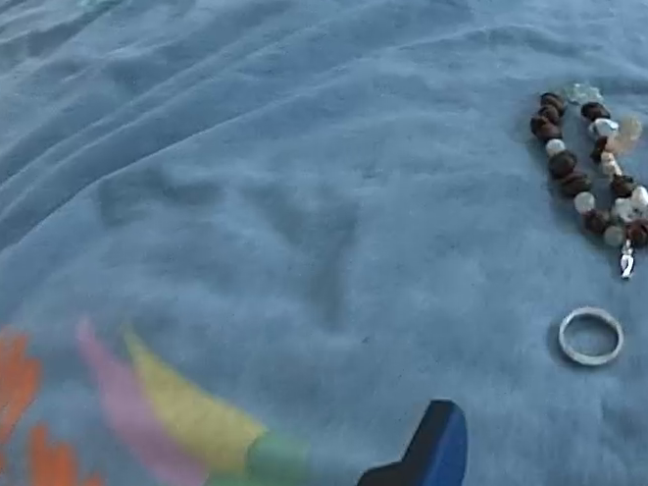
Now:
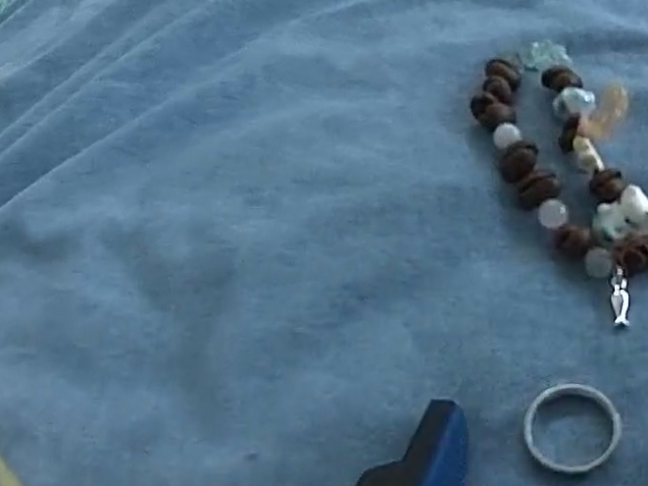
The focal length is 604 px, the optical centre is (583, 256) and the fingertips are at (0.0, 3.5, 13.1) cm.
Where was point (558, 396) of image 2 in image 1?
[582, 316]
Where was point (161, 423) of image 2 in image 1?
[290, 320]
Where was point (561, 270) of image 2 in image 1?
[588, 239]
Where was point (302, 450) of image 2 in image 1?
[403, 338]
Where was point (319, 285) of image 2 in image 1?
[419, 234]
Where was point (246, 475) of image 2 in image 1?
[361, 352]
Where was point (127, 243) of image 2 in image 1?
[264, 195]
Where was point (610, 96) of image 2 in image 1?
[629, 126]
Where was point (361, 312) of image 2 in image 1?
[449, 254]
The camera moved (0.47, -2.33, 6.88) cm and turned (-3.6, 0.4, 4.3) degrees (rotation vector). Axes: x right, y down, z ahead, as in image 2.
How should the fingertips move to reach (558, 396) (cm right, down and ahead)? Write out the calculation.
Same point in image 1: (582, 316)
Lens distortion: small
With the camera's turn undone = (582, 316) rotated by (3.6, -0.4, -4.3) degrees = (581, 278)
Disparity in y = 278 - 396 = -118 px
Pixels from centre = 278 - 256 = 22 px
Depth = (focal length × move down - pixels from centre × move ahead) / disparity = (604 × (-2.33) - 22 × 6.88) / (-118) = (-1407.32 - 151.36) / (-118) = -1558.68 / (-118) = 13.2 cm
Right of the camera = (x - centre x) × depth / focal length = (558 - 583) × 13.2 / 604 = -0.5 cm
Down from the camera = (y - centre y) × depth / focal length = (396 - 256) × 13.2 / 604 = 3.1 cm
Offset = (right, down, depth) - fingertips = (-0.5, 3.1, 13.2) - (0.0, 3.5, 13.1) = (-0.5, -0.4, 0.1) cm
Between the fingers? yes
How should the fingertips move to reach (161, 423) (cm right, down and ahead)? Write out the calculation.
Same point in image 1: (290, 320)
Lens distortion: too large to triangulate
Depth ≈ 11.3 cm
Right of the camera ≈ -10.0 cm
Down from the camera ≈ 3.9 cm
Offset = (right, down, depth) - fingertips = (-10.0, 3.9, 11.3) - (0.0, 3.5, 13.1) = (-10.0, 0.4, -1.8) cm
Between the fingers? no
